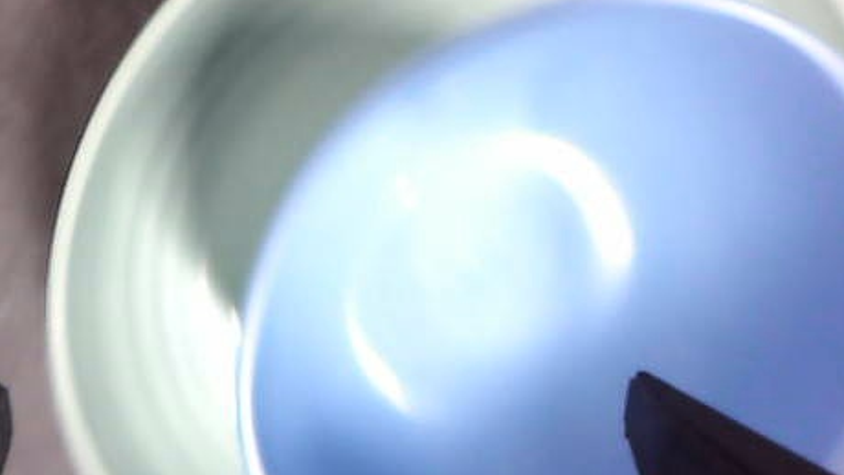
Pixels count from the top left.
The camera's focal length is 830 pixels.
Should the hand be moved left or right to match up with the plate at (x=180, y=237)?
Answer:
left
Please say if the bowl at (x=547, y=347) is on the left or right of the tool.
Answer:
right
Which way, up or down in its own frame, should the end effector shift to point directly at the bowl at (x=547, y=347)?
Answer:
down
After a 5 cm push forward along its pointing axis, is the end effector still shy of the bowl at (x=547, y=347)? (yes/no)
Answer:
yes
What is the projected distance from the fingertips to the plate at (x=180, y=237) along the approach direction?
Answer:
6 cm
